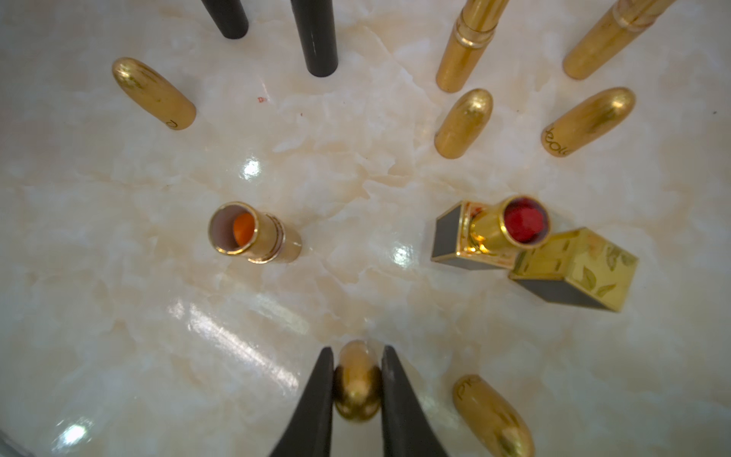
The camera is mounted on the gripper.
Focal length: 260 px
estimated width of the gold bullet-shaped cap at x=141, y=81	1.8 centimeters
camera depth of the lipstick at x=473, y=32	11.8 centimeters
